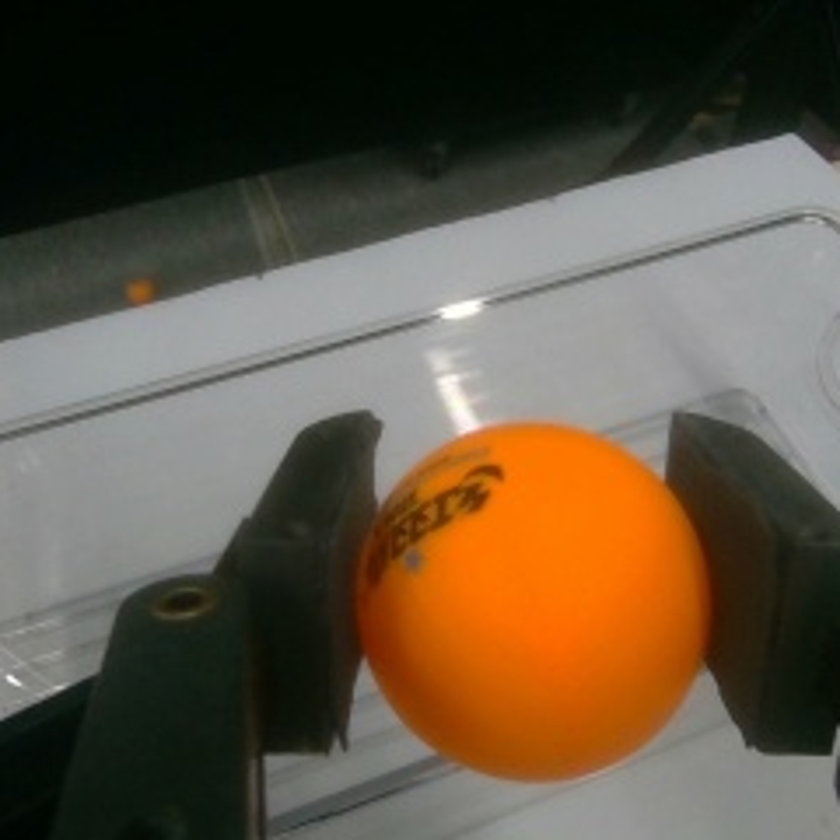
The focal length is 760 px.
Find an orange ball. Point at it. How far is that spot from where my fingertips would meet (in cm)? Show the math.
Where the fingertips would meet: at (513, 464), depth ≈ 11.2 cm
Orange ball: at (533, 596), depth ≈ 7.0 cm
Ahead = object depth - fingertip depth = 7.0 - 11.2 = -4.2 cm
Right of the fingertips ≈ -0.1 cm
Down from the fingertips ≈ 1.0 cm
Total distance = sqrt(ahead^2 + right^2 + down^2) = sqrt((-4.2)^2 + (-0.1)^2 + 1.0^2) = 4.3 cm
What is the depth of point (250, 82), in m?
1.057
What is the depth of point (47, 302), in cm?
117.4
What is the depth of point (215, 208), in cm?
129.7
